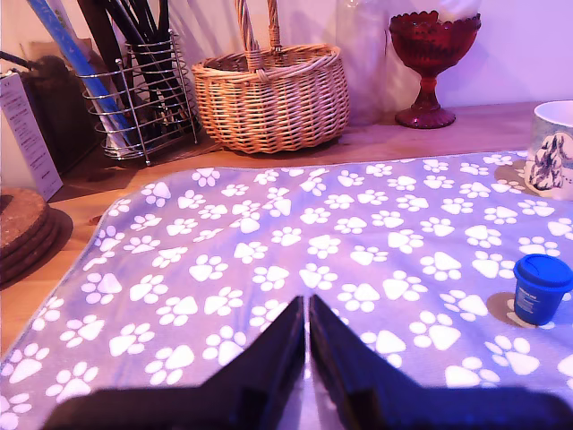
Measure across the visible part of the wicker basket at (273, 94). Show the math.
True span ~ 20.0 cm
Edges: (196, 86), (341, 63)
Apparent span = sqrt((341 - 196)**2 + (86 - 63)**2) = 147 px
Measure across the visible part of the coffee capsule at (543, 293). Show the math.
True span ~ 4.9 cm
Edges: (543, 254), (543, 324)
Apparent span = 324 - 254 = 70 px
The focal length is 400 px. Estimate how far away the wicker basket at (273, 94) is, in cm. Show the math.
Depth = focal length * true span / apparent span = 400 * 20.0 / 147 = 54.4 cm
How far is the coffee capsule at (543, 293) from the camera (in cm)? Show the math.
Depth = focal length * true span / apparent span = 400 * 4.9 / 70 = 28.0 cm
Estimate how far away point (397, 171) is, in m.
0.50
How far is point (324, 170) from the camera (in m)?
0.51
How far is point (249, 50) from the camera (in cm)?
51.5
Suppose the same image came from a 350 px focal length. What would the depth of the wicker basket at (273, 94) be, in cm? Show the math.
Depth = focal length * true span / apparent span = 350 * 20.0 / 147 = 47.6 cm
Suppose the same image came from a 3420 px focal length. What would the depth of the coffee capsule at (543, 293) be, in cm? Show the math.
Depth = focal length * true span / apparent span = 3420 * 4.9 / 70 = 239.4 cm
